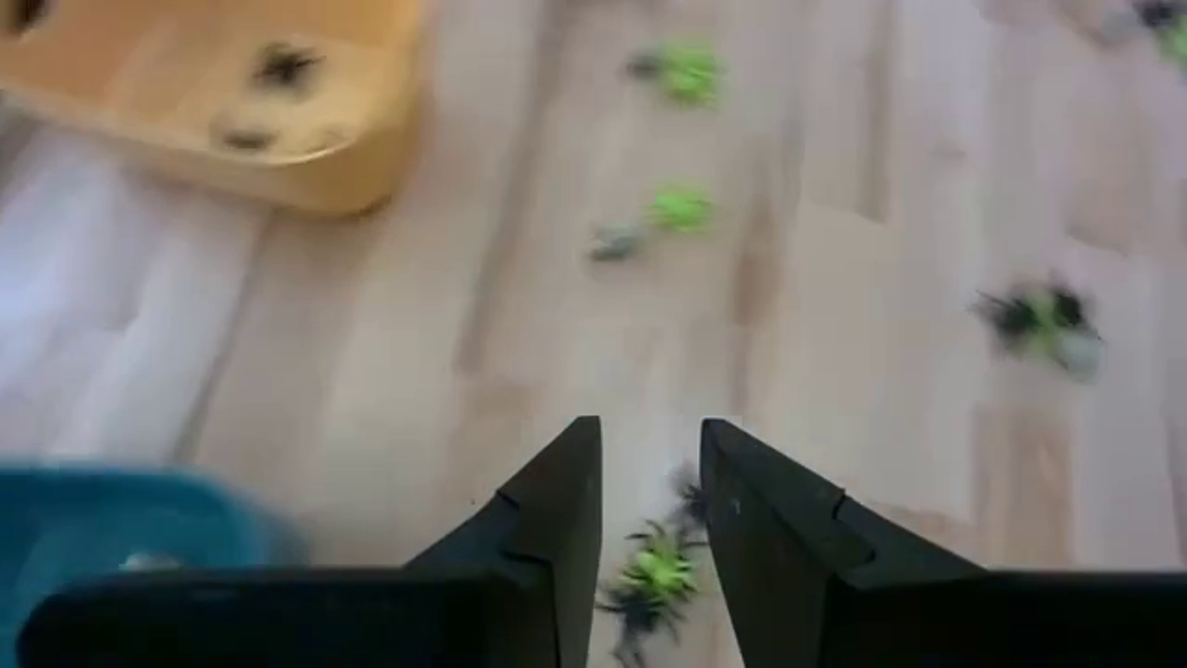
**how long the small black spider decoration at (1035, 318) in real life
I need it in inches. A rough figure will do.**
About 2 inches.

